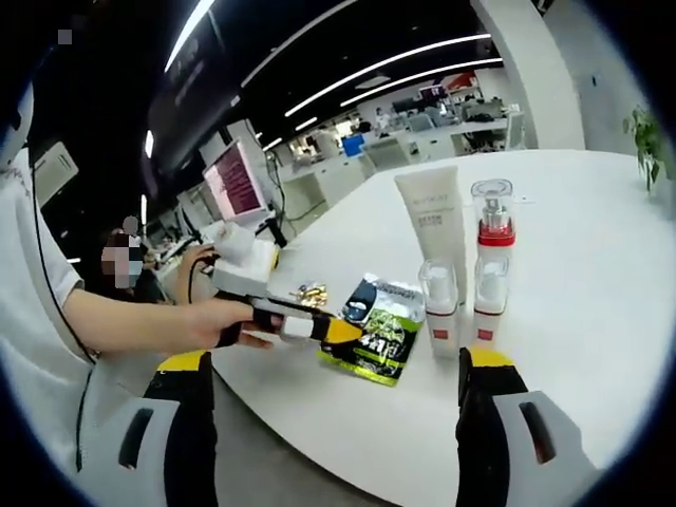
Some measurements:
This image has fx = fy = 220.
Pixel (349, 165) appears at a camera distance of 261.7 cm.
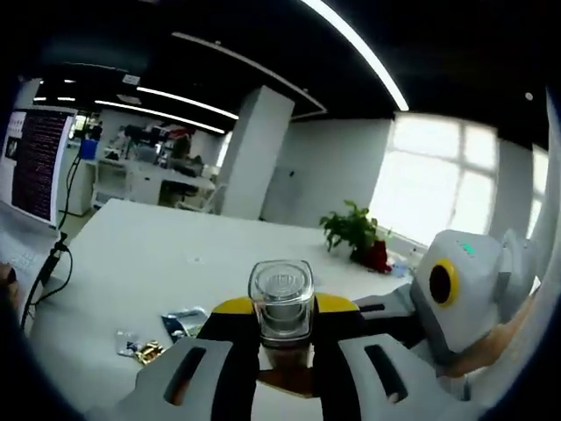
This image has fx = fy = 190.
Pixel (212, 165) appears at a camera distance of 489.9 cm.
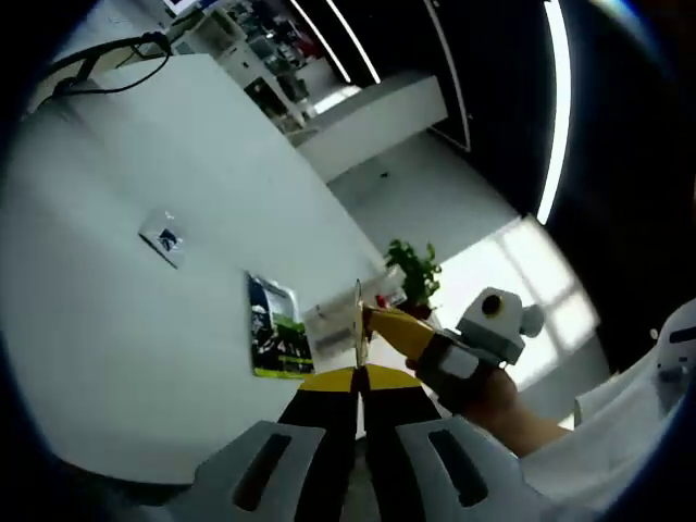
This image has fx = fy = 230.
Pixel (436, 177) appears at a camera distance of 316.7 cm.
